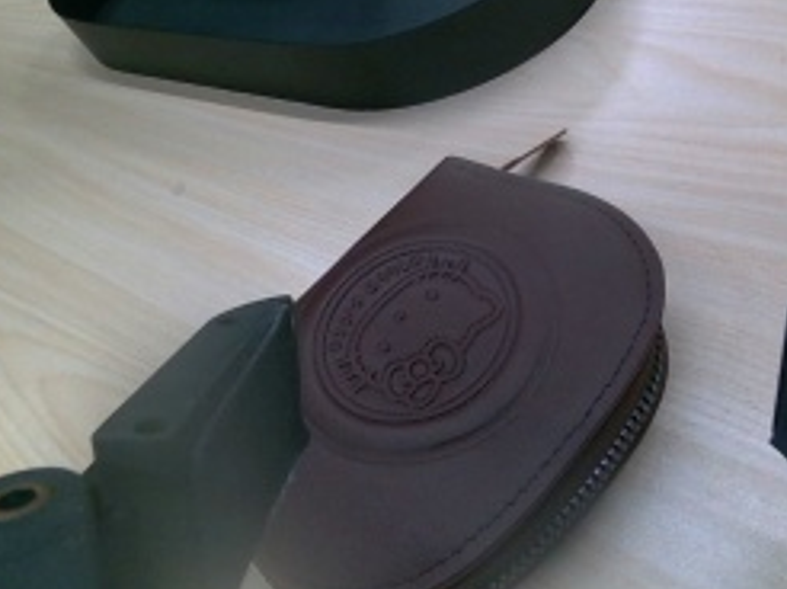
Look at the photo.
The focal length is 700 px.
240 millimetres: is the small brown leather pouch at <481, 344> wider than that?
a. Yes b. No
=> b
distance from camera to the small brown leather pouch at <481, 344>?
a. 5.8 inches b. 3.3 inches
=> a
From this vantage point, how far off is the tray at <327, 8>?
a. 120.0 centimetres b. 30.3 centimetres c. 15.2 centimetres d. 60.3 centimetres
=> b
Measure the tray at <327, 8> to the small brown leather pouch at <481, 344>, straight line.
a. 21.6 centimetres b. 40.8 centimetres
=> a
